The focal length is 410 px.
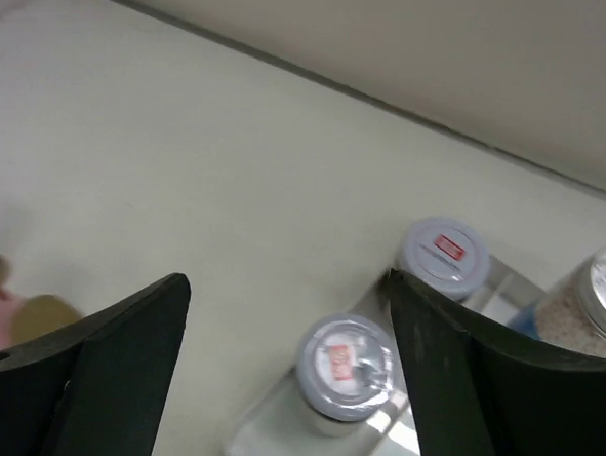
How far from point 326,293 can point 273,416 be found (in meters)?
0.11

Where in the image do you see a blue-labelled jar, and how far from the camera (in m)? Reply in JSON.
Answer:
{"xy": [598, 306], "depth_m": 0.206}

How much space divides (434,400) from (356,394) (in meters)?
0.14

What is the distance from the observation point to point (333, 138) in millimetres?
473

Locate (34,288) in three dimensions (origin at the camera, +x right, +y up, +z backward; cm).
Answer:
(-24.1, -5.4, -36.0)

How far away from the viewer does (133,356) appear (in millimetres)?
101

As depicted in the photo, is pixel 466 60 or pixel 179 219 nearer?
pixel 179 219

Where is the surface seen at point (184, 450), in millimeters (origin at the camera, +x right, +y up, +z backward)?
(-87, -163, -294)

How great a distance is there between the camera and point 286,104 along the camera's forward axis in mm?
501

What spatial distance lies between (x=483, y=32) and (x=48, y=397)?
46.1 centimetres

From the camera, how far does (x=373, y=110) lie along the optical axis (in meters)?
0.50

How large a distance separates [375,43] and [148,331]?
45.3 centimetres

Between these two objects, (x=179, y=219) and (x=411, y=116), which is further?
(x=411, y=116)

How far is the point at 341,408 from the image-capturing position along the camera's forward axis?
0.743 ft

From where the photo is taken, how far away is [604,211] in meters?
0.43

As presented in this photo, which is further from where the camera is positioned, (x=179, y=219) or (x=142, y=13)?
(x=142, y=13)

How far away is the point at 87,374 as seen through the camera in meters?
0.08

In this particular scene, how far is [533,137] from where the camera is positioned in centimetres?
45.8
